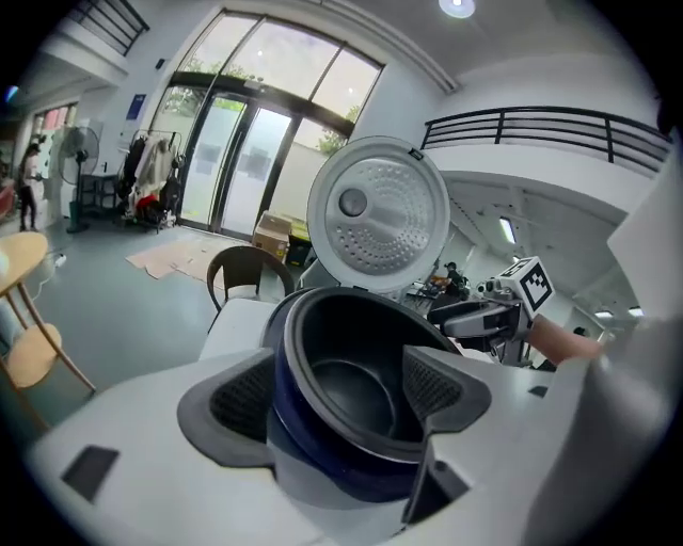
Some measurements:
<question>Is the distance from the camera to the point at [251, 277] greater than the distance to the point at [227, 209]?</question>
<answer>no</answer>
<question>Of the two, the point at [298, 205] and the point at [449, 162], which is closest to the camera?</question>
<answer>the point at [449, 162]</answer>
<question>Which is at less depth: the point at [472, 159] or the point at [219, 153]?</question>
<answer>the point at [472, 159]</answer>
<question>Length of the straight line joining the point at [251, 277] and the point at [219, 153]? Use centimeters. Round it.</question>
<answer>376 cm</answer>
<question>Find out if the point at [233, 229] is farther than 230 cm from the camera</question>
<answer>yes</answer>
<question>how far away is the point at [472, 159] from the point at [227, 209]
Use centimeters. Round it.</question>
<answer>540 cm</answer>
